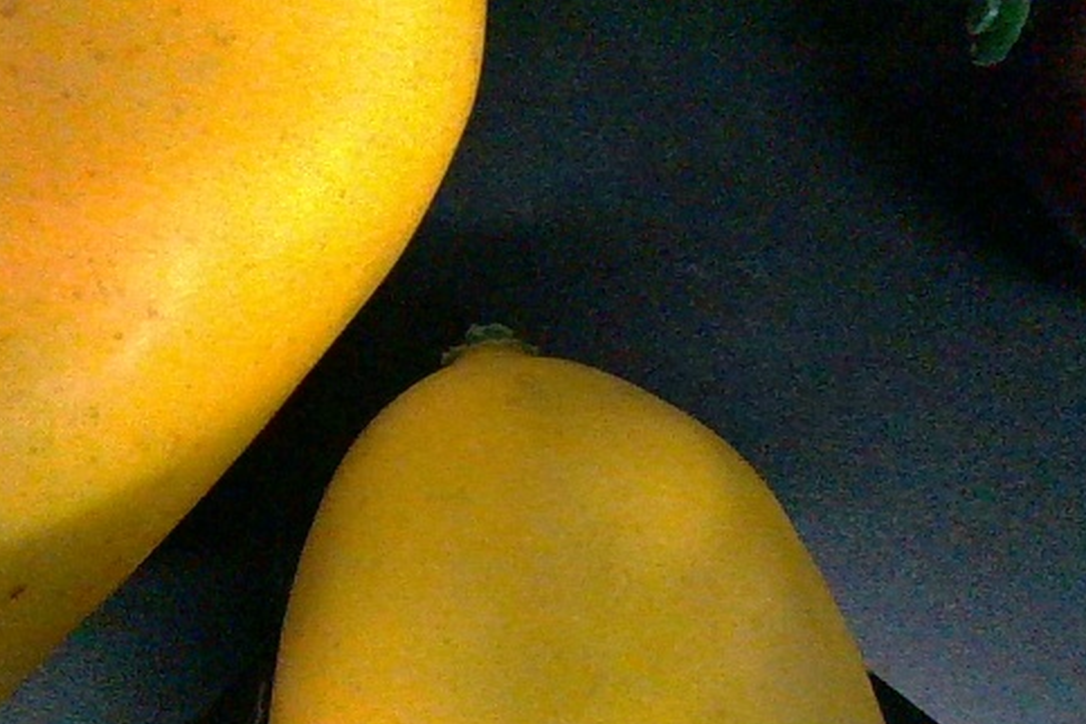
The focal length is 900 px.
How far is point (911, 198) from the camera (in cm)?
11.9
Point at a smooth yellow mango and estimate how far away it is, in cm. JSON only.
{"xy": [585, 689], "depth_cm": 6.5}
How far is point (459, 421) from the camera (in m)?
0.078
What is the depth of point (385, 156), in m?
0.070
